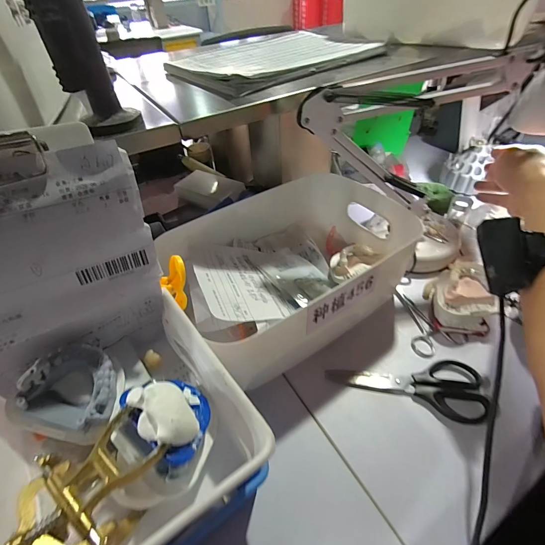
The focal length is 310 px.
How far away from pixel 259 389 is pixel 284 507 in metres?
0.109

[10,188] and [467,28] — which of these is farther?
[467,28]

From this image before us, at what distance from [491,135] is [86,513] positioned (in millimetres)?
751

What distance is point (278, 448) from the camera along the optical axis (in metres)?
0.311

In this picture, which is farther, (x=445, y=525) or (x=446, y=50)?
(x=446, y=50)

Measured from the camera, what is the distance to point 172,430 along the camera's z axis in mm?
195

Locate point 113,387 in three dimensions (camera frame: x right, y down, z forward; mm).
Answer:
(-126, 91, 246)

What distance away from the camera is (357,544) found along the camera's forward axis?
0.853 ft

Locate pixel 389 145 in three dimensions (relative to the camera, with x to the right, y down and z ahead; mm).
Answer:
(261, -282, 693)

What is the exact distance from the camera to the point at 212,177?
0.575 meters

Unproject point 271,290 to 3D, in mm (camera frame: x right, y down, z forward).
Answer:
(-1, 23, 392)

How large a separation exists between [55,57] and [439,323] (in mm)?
484

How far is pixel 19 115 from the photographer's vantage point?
24.7 centimetres

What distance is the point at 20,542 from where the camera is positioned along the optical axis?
157mm

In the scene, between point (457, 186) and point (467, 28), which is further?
point (457, 186)

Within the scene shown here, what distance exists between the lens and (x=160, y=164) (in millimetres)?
684

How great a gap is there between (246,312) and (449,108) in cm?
70.5

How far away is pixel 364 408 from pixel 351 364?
53 millimetres

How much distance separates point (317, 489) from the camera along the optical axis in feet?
0.942

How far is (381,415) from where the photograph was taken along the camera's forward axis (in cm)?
33.1

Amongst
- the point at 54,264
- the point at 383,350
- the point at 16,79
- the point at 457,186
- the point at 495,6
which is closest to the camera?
the point at 54,264

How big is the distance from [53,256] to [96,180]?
5.9 centimetres

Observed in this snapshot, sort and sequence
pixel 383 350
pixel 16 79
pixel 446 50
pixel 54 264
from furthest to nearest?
pixel 446 50, pixel 383 350, pixel 16 79, pixel 54 264
